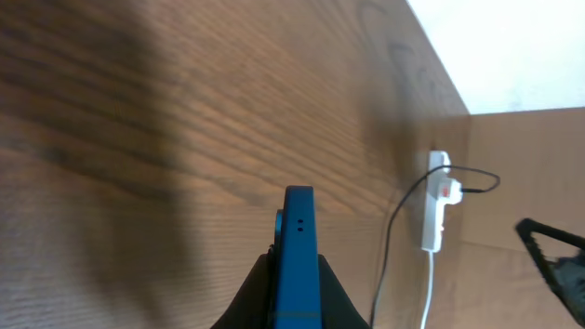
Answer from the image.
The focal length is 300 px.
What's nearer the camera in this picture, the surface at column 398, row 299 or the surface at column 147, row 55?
the surface at column 147, row 55
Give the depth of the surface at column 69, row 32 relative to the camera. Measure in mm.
143 millimeters
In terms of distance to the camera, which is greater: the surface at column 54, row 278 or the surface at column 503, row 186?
the surface at column 503, row 186
